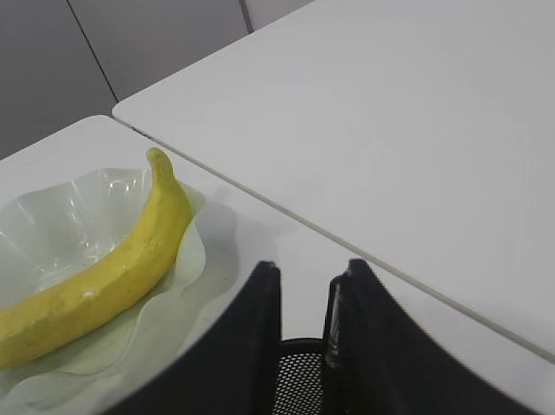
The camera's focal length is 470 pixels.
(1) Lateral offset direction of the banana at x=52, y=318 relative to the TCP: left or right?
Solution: That's left.
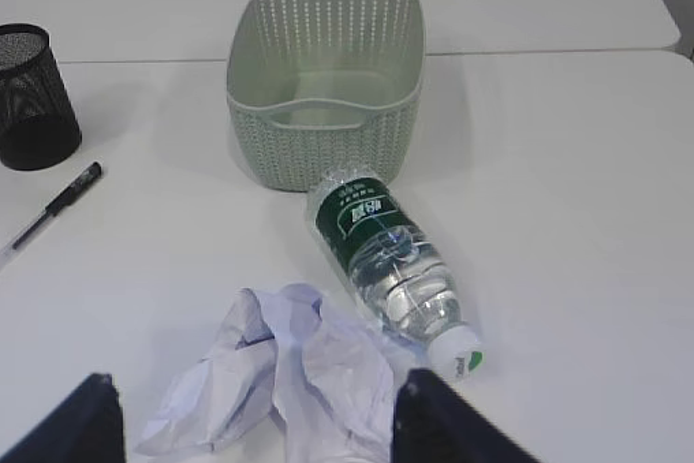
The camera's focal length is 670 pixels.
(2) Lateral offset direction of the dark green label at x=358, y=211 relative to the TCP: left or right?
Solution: That's right.
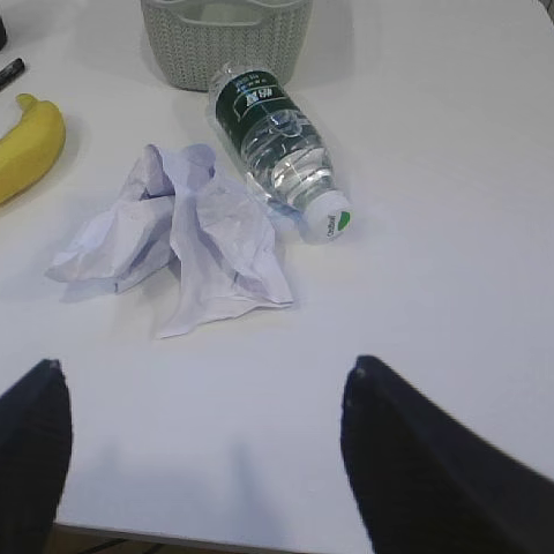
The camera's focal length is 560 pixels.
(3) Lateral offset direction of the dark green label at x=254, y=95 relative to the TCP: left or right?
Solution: That's right.
